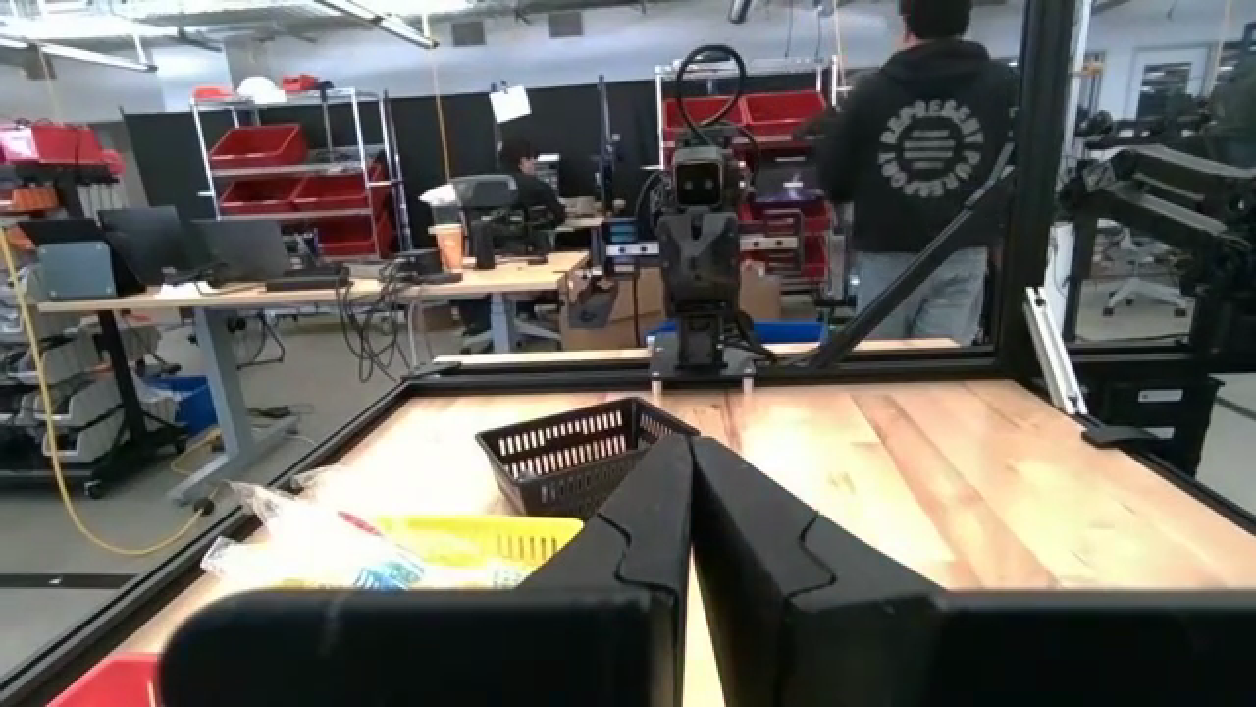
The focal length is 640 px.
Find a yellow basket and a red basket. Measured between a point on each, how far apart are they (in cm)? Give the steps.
Yellow basket: at (460, 539), depth ≈ 39.1 cm
Red basket: at (256, 146), depth ≈ 383.8 cm
Gap across the image ≈ 260.8 cm
Depth gap = 383.8 - 39.1 = 344.7 cm
Total distance = sqrt(gap across the image^2 + depth gap^2) = sqrt(260.8^2 + 344.7^2) = 432.2 cm
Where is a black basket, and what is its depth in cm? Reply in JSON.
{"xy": [556, 452], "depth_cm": 56.0}
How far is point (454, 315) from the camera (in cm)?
336.6
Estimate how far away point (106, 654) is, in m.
0.370
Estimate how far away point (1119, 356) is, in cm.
71.0
